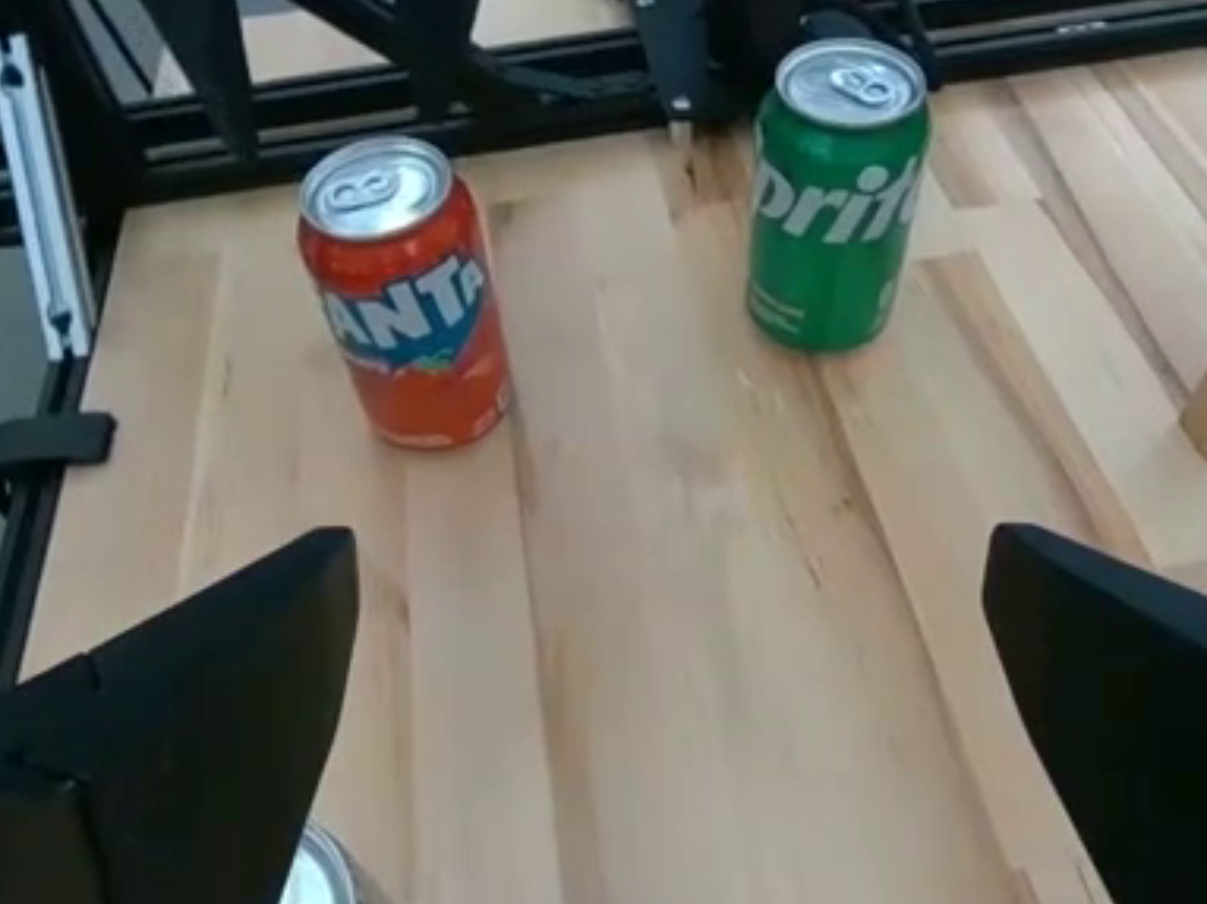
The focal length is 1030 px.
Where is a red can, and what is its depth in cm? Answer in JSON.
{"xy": [389, 234], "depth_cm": 34.8}
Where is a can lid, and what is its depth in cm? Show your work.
Location: (852, 80)
Edges: (776, 83), (924, 83)
Size in pixels = 924 − 776 = 148 px
Physical size ≈ 5.4 cm
Distance = focal length × physical size / size in pixels = 1030 × 5.4 / 148 = 37.6 cm
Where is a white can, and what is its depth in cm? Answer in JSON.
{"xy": [319, 902], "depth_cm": 20.0}
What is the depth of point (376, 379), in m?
0.403
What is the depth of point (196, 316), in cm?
50.3
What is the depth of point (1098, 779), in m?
0.088
